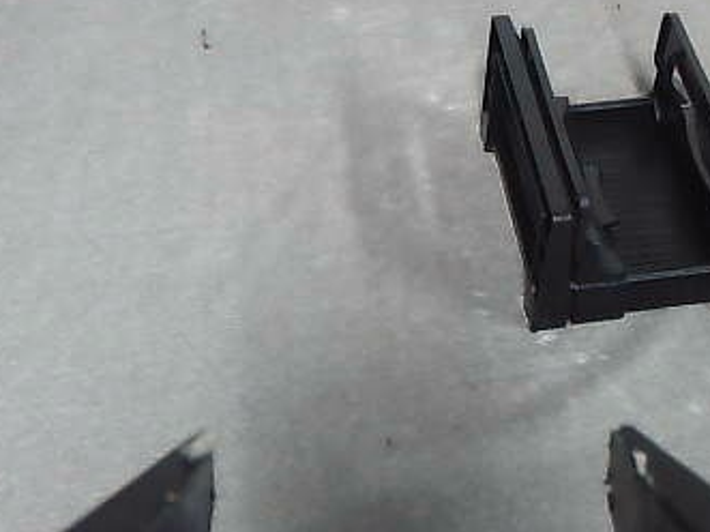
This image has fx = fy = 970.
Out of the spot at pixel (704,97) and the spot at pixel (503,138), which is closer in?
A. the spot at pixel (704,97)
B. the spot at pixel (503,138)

A

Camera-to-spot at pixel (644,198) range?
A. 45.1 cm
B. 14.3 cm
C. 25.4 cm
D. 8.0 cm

A

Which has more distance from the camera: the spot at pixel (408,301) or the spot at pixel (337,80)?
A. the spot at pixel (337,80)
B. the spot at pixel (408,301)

A

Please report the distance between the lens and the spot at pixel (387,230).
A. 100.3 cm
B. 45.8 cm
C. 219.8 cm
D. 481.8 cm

B

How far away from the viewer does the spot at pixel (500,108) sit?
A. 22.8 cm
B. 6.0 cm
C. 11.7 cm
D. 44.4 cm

D

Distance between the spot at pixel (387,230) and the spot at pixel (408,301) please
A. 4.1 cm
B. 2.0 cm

A

